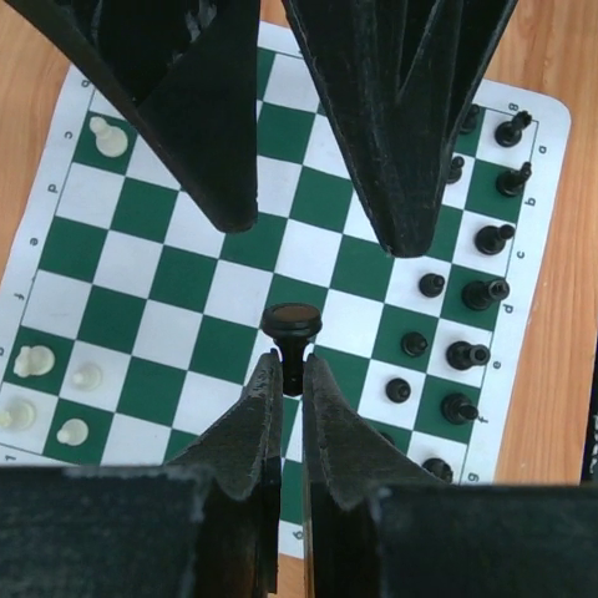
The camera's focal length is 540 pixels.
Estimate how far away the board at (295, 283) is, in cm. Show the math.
Real size: about 33.4 cm
Endpoints: (21, 223), (523, 334)
Apparent size = sqrt((523 - 21)^2 + (334 - 223)^2) = 514 px
Depth = focal length * real size / apparent size = 540 * 33.4 / 514 = 35.1 cm
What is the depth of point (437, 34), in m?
0.102
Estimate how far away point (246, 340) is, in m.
0.344
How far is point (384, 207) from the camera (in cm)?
10.9
